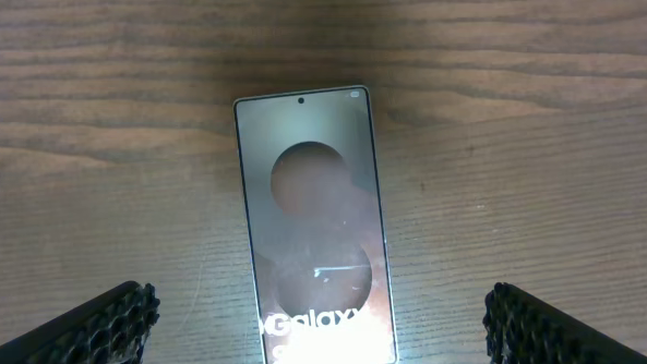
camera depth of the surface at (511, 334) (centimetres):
8.7
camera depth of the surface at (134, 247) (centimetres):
20.1
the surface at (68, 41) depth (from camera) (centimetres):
19.6
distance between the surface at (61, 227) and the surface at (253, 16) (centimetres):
16.2
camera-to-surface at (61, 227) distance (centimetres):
19.8
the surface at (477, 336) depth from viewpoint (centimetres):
21.6
